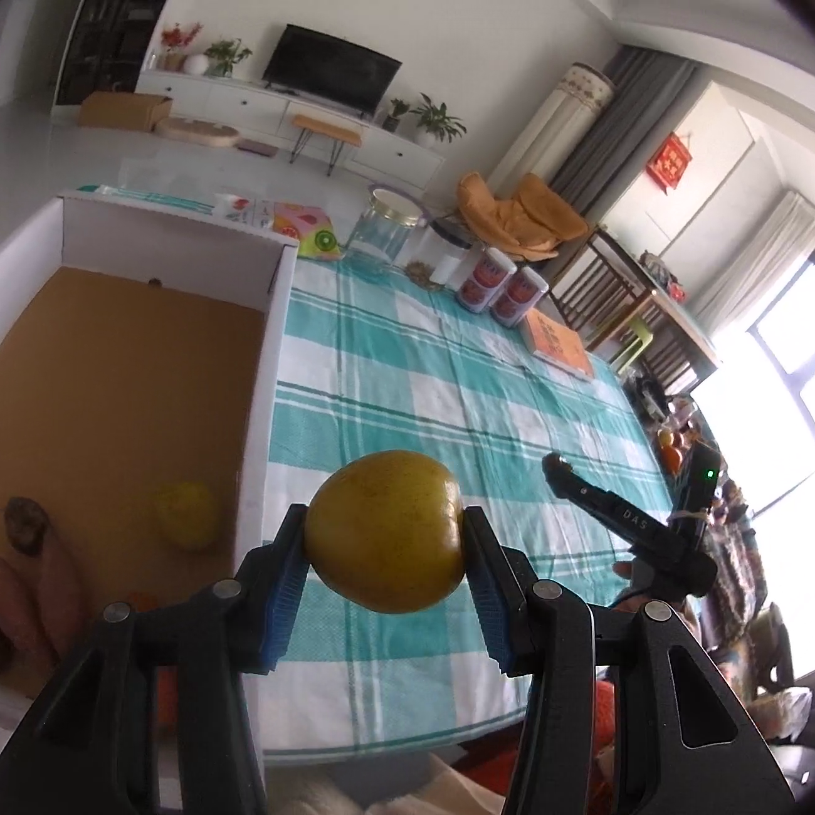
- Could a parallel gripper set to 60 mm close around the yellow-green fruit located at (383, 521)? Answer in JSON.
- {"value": true}
